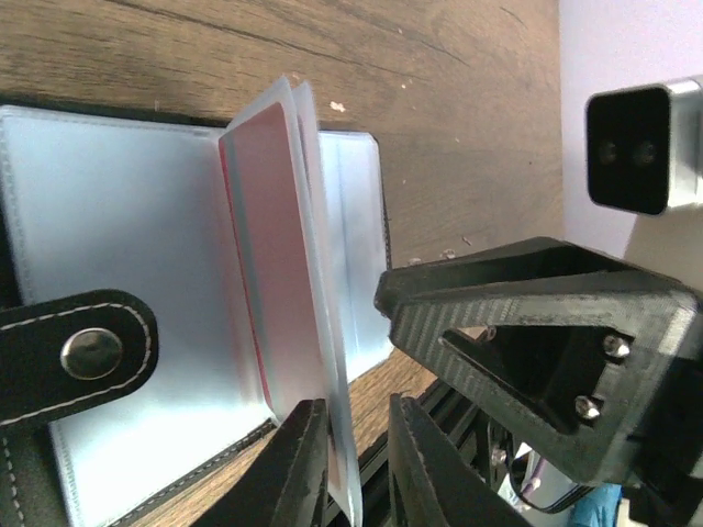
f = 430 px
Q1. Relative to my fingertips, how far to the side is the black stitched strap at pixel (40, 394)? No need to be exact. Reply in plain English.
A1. Should be 0.06 m to the left.

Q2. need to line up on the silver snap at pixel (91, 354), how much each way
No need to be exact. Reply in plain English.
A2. Shift 0.05 m to the left and 0.02 m up.

